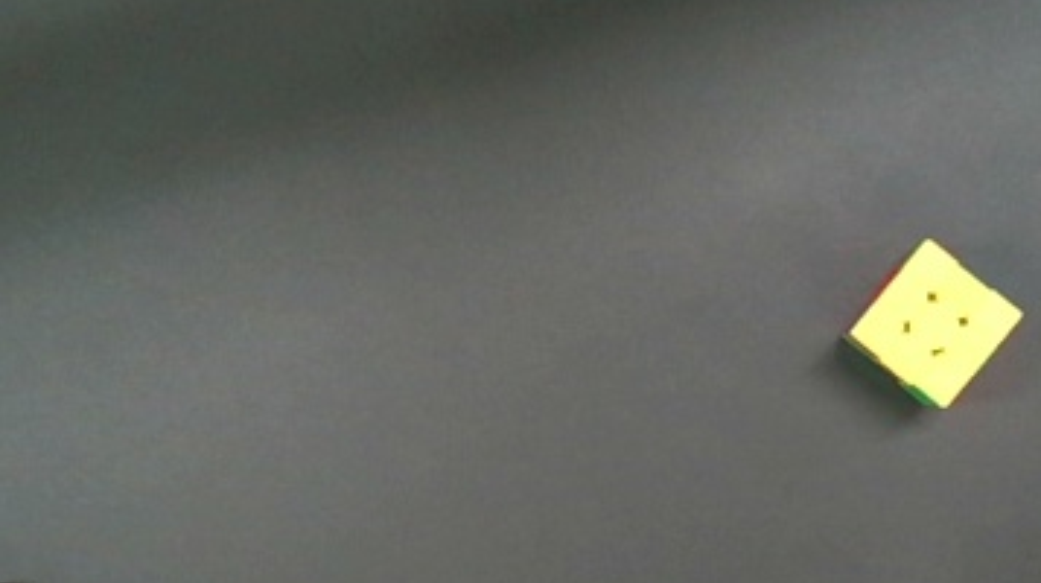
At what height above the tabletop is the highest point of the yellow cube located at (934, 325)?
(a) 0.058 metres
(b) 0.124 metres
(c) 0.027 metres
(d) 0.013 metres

a

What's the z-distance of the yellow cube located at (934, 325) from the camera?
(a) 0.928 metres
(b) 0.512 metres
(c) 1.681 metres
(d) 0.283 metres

b

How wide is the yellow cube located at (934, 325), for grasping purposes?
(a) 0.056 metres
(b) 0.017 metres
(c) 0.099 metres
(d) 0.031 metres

a

